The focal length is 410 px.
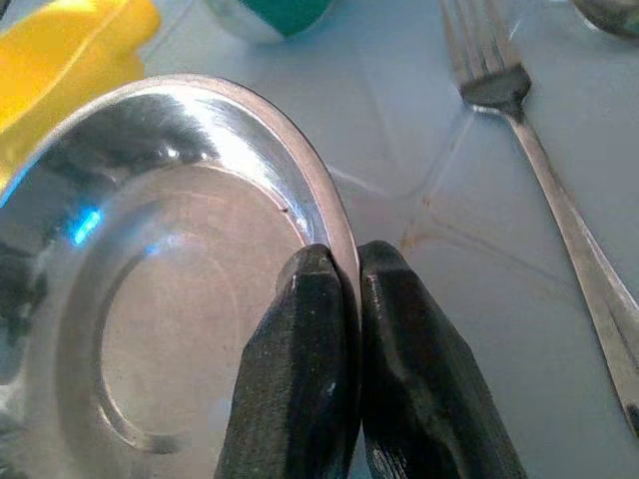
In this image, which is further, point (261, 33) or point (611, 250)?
point (261, 33)

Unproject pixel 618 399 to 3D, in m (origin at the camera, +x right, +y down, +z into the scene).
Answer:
(0.071, 0.039, 0.096)

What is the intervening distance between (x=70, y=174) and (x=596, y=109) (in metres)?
0.190

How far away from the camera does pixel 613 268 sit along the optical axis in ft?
0.359

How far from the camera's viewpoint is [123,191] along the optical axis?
166mm

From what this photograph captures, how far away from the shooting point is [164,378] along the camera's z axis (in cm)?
13.4

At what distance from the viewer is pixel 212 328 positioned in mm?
130

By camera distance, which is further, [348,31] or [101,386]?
[348,31]

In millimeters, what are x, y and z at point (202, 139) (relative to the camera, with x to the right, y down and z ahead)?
(-41, -33, 143)

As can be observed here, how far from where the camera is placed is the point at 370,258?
0.080 metres

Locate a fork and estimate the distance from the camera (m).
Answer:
(519, 111), 0.143 m

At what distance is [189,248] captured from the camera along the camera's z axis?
5.77 inches

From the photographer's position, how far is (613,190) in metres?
0.119

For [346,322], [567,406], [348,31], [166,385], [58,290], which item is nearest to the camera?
[346,322]

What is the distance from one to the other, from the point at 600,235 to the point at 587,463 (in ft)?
0.196

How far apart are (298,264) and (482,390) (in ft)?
0.129

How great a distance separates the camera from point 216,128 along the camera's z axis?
0.133 meters

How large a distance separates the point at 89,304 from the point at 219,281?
0.065 meters
